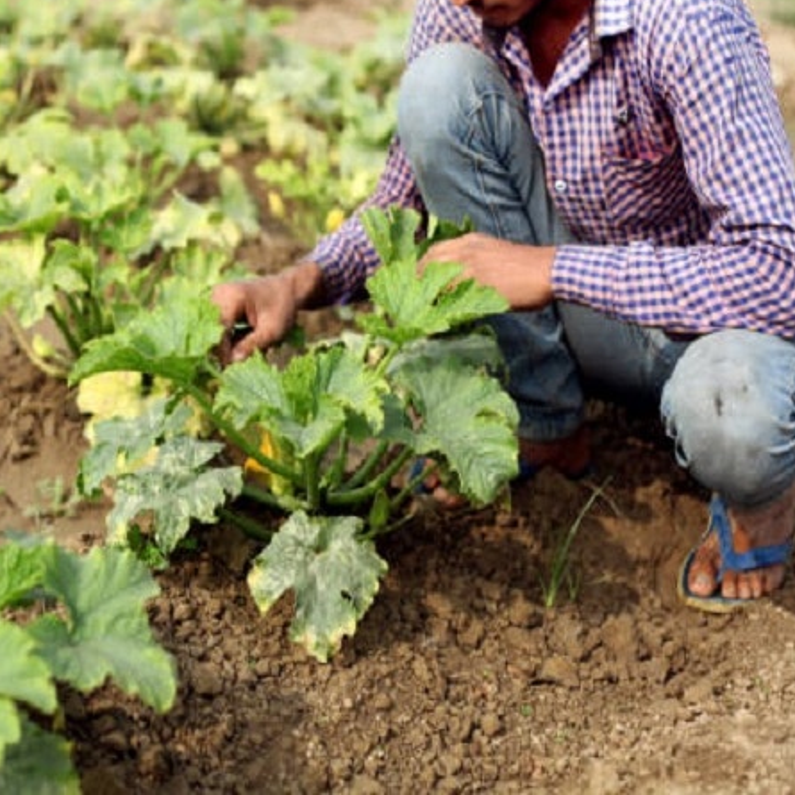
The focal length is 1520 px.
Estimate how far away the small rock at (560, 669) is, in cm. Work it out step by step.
Edge pixels: (536, 673), (578, 673)
Real size ≈ 8.9 cm
Size in the image = 578 − 536 = 42 px
Distance from the camera = focal length × real size / size in the image = 1520 × 8.9 / 42 = 322.1 cm
